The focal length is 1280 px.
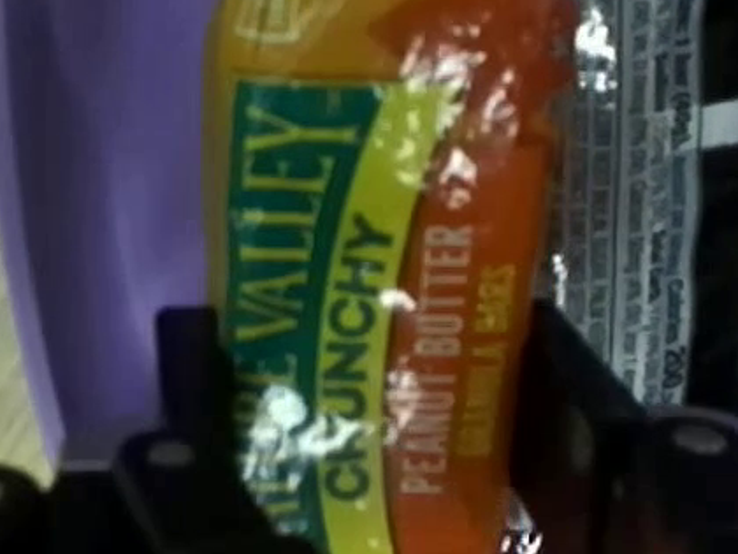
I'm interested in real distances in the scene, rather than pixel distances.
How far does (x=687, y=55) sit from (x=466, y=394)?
0.195 ft

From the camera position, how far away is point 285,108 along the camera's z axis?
0.464 ft

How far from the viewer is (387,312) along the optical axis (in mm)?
151

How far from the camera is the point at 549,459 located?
0.155 metres

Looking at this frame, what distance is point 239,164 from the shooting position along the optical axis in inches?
5.66

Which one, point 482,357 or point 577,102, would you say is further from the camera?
point 577,102

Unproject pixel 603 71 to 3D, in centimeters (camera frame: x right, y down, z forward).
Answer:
(3.1, -2.8, 18.1)

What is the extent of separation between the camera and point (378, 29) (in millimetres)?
140

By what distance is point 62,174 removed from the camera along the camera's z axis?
17.6cm

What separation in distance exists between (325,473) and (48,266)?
4.7 cm

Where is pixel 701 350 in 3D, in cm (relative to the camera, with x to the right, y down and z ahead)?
(4.8, 1.1, 20.1)

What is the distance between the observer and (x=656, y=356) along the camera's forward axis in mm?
199

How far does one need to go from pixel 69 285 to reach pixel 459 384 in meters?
0.058

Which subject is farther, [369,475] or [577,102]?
[577,102]

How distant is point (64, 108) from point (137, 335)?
1.60 inches

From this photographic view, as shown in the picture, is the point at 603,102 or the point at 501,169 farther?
the point at 603,102

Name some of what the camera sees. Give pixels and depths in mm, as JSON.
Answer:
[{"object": "orange wrapper", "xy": [389, 190], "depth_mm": 146}, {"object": "dark wrapper", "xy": [649, 32], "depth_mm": 180}]

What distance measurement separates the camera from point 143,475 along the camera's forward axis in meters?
0.120
